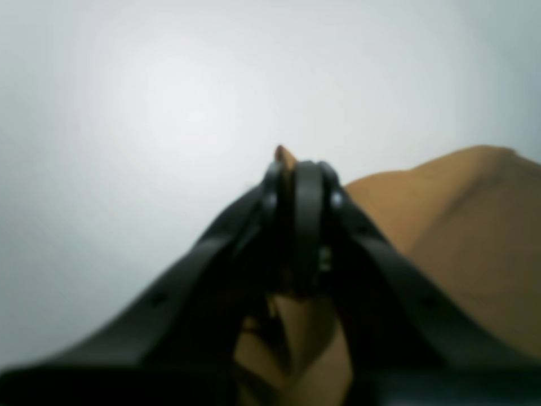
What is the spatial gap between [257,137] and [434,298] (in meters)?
0.107

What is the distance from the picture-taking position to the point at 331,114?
6.35 inches

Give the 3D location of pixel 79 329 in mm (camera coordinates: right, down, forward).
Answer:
(-71, 48, 120)

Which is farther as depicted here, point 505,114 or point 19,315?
point 505,114

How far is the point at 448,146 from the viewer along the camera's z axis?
19.1cm

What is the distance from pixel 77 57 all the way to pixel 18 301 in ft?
0.305

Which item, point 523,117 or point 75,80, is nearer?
point 75,80

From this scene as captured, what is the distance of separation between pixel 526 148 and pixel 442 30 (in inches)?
4.41

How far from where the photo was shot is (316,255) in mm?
99

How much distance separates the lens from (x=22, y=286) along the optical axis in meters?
0.115

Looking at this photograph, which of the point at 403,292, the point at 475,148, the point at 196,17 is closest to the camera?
the point at 403,292

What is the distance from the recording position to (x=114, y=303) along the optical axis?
0.124 meters

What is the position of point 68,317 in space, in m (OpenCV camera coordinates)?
(-0.075, 0.043, 0.119)

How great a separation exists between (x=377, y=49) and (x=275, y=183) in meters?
0.124

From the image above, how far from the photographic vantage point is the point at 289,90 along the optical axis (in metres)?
0.154

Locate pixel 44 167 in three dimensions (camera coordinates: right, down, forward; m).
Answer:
(-0.083, -0.013, 0.119)

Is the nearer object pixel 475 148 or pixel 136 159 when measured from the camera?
pixel 136 159

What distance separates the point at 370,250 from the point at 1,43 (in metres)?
0.146

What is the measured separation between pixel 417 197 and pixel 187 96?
0.442 feet

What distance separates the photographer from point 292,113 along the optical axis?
0.153m

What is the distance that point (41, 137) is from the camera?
0.119m

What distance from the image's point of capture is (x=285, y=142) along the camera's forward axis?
0.497 feet

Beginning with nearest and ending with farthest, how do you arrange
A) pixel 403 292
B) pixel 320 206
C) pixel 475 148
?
pixel 403 292 < pixel 320 206 < pixel 475 148
